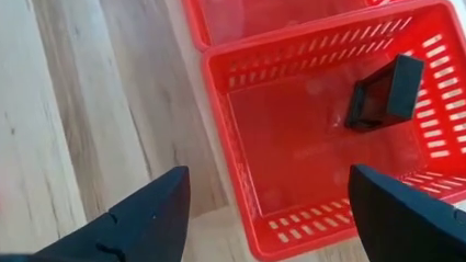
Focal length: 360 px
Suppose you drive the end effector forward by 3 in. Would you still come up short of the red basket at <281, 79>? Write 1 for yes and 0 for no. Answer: 1
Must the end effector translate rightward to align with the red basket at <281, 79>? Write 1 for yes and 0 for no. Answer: 1
